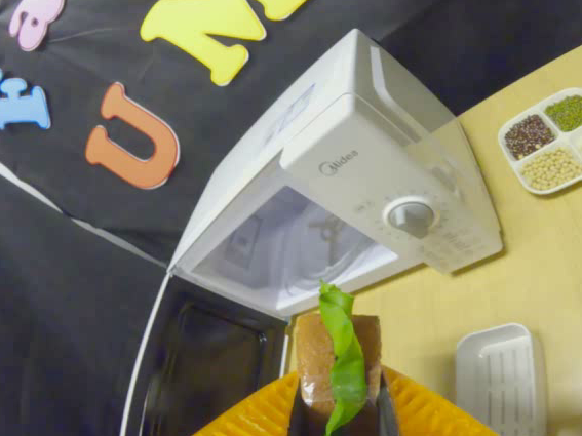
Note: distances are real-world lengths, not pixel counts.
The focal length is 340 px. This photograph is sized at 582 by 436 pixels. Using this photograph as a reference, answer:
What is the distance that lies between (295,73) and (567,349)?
0.660 metres

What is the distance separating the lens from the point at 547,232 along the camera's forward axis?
25.4 cm

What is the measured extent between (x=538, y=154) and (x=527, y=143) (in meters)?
0.031

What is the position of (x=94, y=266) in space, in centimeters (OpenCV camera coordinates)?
(-66.3, 16.5, 94.7)

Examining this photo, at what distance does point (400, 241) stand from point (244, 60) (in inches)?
21.35

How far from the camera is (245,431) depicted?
0.083 metres

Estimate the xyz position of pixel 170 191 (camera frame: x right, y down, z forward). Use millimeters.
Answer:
(-354, -93, 921)

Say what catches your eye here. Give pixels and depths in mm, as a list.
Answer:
- sandwich (341, 378): 105 mm

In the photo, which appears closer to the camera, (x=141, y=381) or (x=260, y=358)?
(x=141, y=381)

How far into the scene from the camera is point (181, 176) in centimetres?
87.4

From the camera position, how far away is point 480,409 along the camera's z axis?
0.206m

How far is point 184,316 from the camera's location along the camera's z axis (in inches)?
18.28

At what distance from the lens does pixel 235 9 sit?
1.712ft

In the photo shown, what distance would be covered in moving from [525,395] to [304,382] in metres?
0.220

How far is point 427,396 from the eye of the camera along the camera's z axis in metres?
0.098

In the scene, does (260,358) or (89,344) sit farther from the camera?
(89,344)

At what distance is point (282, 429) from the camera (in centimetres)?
8.4

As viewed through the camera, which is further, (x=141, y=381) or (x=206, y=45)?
(x=206, y=45)
